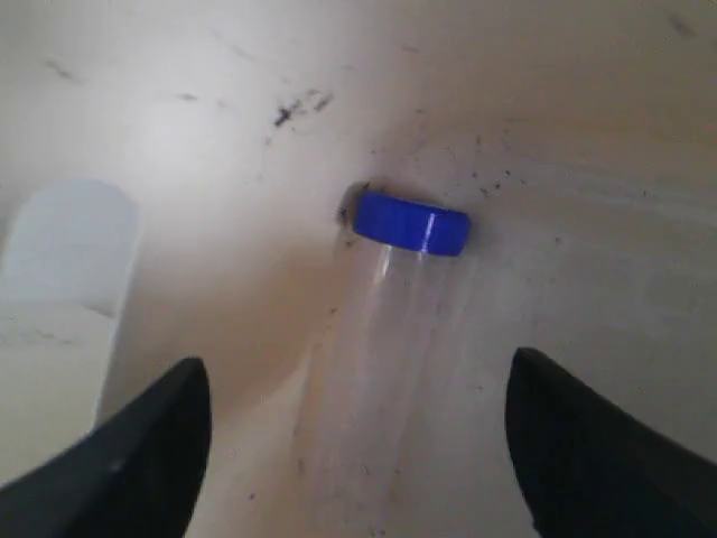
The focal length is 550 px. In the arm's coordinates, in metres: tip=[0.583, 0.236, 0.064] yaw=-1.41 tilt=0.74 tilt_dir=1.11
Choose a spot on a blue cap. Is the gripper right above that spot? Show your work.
Blue cap: pixel (417, 226)
Spot straight below the gripper: (474, 366)
Offset right in the image ≈ -0.009 m
Offset up in the image ≈ 0.042 m
Image right, in the arm's axes = (cos(yaw), sin(yaw)) = (cos(-1.41), sin(-1.41)) = (0.160, -0.987)
Image up, in the arm's axes = (-sin(yaw), cos(yaw)) = (0.987, 0.160)
Move = offset right * image right + offset up * image up = -0.009 * (0.160, -0.987) + 0.042 * (0.987, 0.160) = (0.040, 0.016) m
Target = tip + move = (0.583, 0.236) + (0.040, 0.016) = (0.623, 0.252) m
Distance to move = sqrt(0.040^2 + 0.016^2) = 0.043 m
Lined up (within 0.02 m)? 0.043 >= 0.02, so no
